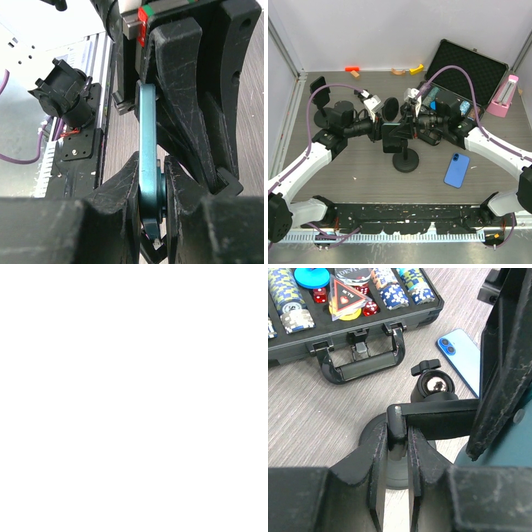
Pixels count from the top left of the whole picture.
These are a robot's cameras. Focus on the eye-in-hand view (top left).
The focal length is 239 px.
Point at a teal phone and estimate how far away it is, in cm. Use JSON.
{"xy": [147, 136], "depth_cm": 10.4}
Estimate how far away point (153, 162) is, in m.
0.10
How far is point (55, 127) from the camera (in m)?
0.55
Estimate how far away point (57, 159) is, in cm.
49.3
